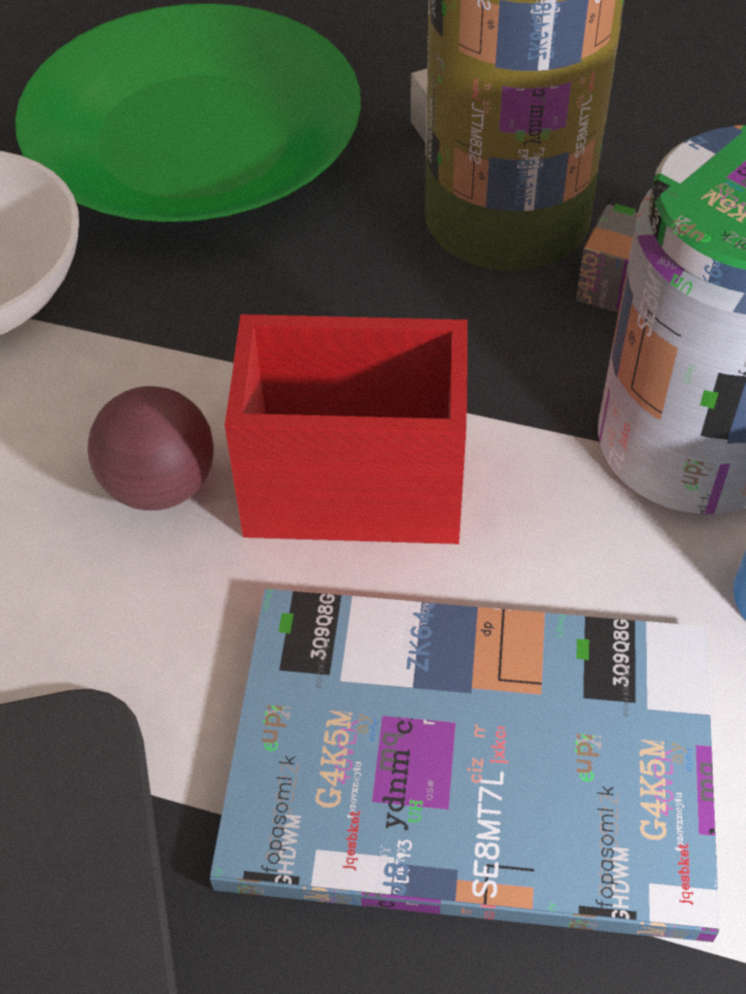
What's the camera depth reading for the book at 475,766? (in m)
Estimated at 0.507 metres.
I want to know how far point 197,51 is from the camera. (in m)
0.780 metres.
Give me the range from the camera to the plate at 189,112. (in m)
That's 0.757 metres.
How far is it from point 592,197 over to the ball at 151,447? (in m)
Estimated: 0.272 metres.
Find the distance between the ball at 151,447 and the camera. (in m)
Roughly 0.555 metres from the viewpoint.
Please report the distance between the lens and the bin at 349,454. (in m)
0.535 metres.
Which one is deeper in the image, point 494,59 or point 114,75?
The farther one is point 114,75.
